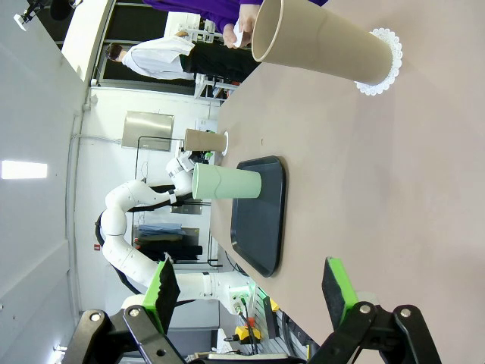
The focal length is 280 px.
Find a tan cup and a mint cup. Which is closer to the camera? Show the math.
Tan cup: pixel (297, 33), depth ≈ 22.9 cm
Mint cup: pixel (214, 181), depth ≈ 62.0 cm
Compare the depths: 22.9 < 62.0
Closer: tan cup
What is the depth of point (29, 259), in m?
2.270
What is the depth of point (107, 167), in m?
3.941
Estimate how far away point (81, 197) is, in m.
3.776
